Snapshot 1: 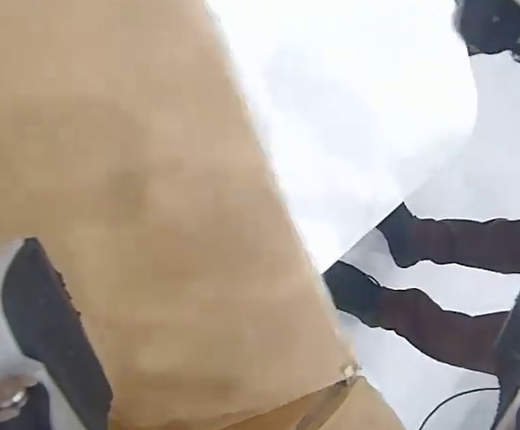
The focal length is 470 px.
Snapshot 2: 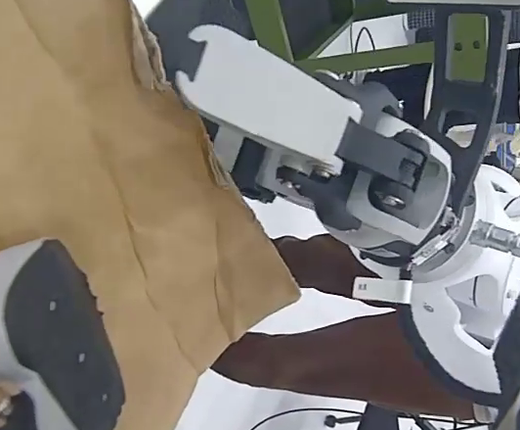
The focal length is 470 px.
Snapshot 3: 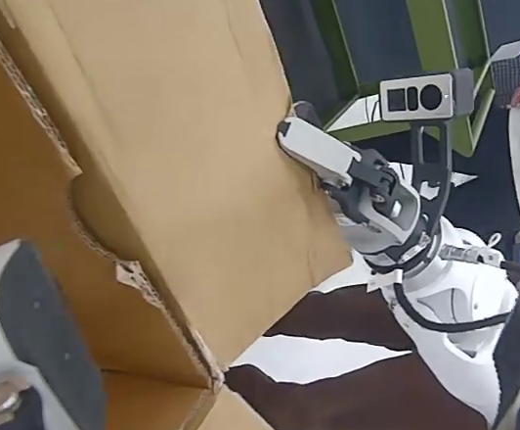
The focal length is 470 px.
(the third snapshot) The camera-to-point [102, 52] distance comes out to 21.7 cm.
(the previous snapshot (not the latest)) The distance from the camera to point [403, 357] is 83.3 cm.
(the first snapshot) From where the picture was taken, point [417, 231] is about 121.4 cm away.
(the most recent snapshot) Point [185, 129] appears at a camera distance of 24.6 cm.
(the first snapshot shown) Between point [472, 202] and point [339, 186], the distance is 125.2 cm.
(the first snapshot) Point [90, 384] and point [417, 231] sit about 120.1 cm from each other.
